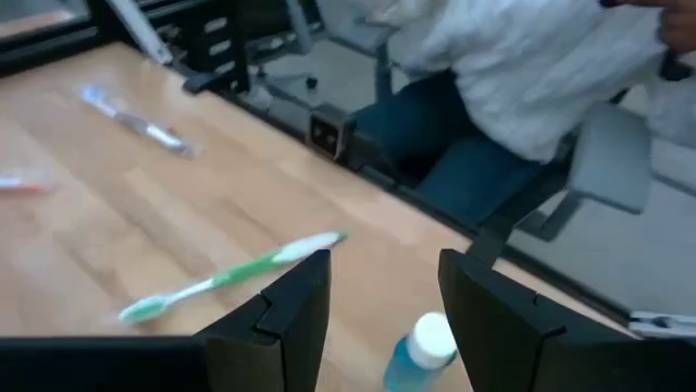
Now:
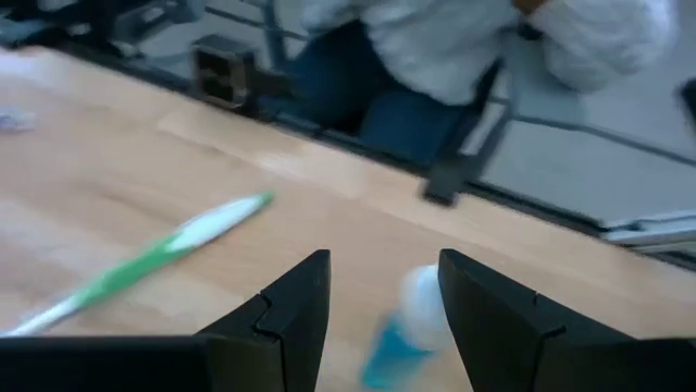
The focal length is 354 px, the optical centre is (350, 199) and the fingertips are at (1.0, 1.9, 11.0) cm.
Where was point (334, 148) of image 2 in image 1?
[402, 201]
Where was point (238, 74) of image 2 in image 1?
[342, 137]
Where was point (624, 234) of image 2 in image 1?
[650, 327]
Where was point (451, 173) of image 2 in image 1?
[494, 237]
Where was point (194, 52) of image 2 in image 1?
[310, 115]
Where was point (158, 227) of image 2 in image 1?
[268, 243]
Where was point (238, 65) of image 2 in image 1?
[342, 131]
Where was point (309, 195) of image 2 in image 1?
[375, 237]
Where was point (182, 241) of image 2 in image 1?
[281, 256]
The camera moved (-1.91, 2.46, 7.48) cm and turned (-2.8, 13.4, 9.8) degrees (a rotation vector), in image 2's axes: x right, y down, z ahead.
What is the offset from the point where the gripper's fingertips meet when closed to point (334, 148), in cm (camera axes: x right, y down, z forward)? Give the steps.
Match in image 1: (402, 201)
Lens distortion: small
With the camera's turn undone = (402, 201) rotated by (2.8, -13.4, -9.8) degrees = (317, 182)
Disparity in y = 182 - 148 = 34 px
Pixels from centre = 182 - 199 = -17 px
Depth = (focal length * move down - pixels from centre * move ahead) / disparity = (354 * 2.46 - (-17) * 7.48) / 34 = (870.84 - (-127.16)) / 34 = 998 / 34 = 29.4 cm
Right of the camera = (x - centre x) * depth / focal length = (334 - 350) * 29.4 / 354 = -1.3 cm
Down from the camera = (y - centre y) * depth / focal length = (148 - 199) * 29.4 / 354 = -4.2 cm
Offset = (right, down, depth) - fingertips = (-1.3, -4.2, 29.4) - (1.0, 1.9, 11.0) = (-2.3, -6.1, 18.4) cm
Between the fingers? no
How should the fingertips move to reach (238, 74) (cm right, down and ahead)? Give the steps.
Match in image 1: (342, 137)
Lens distortion: small
With the camera's turn undone = (342, 137) rotated by (2.8, -13.4, -9.8) degrees = (244, 126)
Disparity in y = 126 - 74 = 52 px
Pixels from centre = 126 - 199 = -73 px
Depth = (focal length * move down - pixels from centre * move ahead) / disparity = (354 * 2.46 - (-73) * 7.48) / 52 = (870.84 - (-546.04)) / 52 = 1416.88 / 52 = 27.2 cm
Right of the camera = (x - centre x) * depth / focal length = (238 - 350) * 27.2 / 354 = -8.6 cm
Down from the camera = (y - centre y) * depth / focal length = (74 - 199) * 27.2 / 354 = -9.6 cm
Offset = (right, down, depth) - fingertips = (-8.6, -9.6, 27.2) - (1.0, 1.9, 11.0) = (-9.6, -11.5, 16.2) cm
Between the fingers? no
